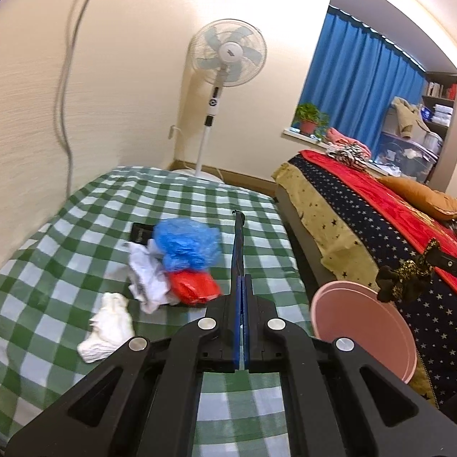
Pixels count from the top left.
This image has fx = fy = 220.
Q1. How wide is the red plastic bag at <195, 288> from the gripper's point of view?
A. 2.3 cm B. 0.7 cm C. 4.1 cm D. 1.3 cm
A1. C

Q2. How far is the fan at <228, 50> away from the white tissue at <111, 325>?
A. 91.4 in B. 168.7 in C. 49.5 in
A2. C

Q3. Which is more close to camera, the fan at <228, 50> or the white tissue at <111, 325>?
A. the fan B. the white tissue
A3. B

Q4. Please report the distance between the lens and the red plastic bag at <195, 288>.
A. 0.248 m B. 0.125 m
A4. A

